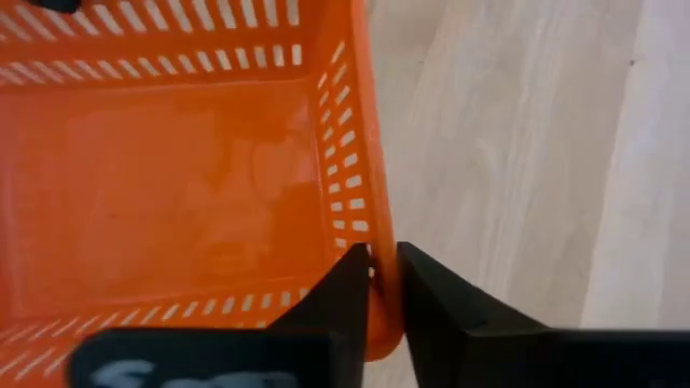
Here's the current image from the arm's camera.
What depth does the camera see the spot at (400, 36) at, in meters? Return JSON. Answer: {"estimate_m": 0.239}
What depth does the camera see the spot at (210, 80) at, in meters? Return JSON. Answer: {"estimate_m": 0.192}
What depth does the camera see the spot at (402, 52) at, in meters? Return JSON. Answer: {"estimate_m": 0.236}
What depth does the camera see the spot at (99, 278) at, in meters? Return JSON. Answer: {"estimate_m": 0.185}
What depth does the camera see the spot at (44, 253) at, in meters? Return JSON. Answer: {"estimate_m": 0.184}
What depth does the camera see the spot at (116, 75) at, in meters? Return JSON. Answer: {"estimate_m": 0.182}
